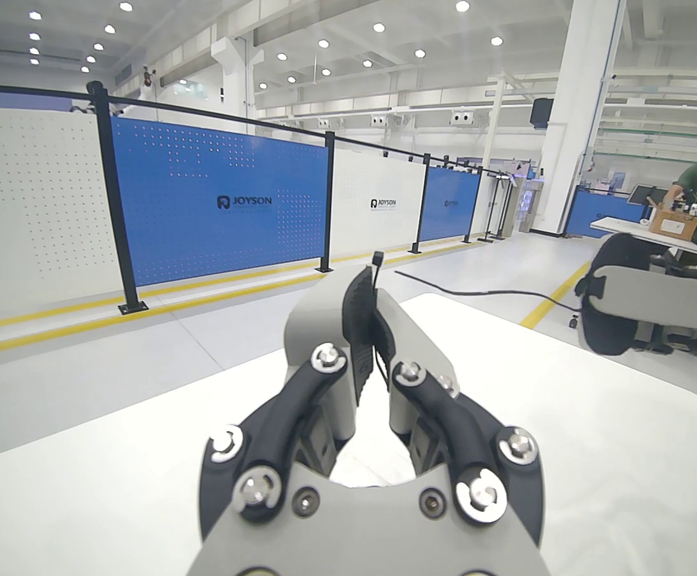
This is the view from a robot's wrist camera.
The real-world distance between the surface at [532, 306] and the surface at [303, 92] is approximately 608 centimetres.
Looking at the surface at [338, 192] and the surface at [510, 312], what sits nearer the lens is the surface at [510, 312].
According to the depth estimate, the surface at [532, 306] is 227 centimetres from the camera.
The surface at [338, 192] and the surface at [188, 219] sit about 123 centimetres from each other.
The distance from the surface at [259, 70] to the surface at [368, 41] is 232 centimetres.
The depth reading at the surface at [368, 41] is 555 centimetres.
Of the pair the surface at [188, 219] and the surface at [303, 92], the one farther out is the surface at [303, 92].
